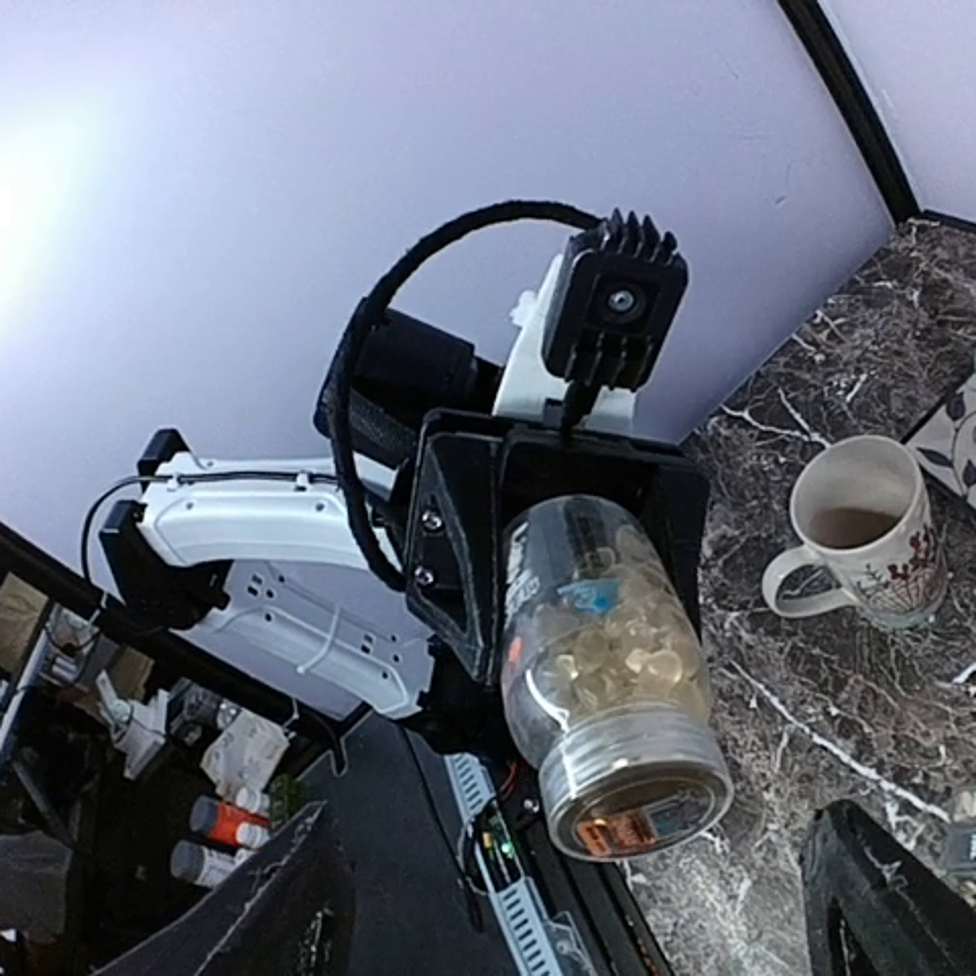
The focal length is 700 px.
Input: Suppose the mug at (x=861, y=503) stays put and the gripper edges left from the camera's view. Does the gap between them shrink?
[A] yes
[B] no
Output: B
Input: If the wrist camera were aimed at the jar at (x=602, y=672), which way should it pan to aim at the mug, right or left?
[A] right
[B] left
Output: A
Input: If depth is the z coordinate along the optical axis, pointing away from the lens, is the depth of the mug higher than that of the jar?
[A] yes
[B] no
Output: A
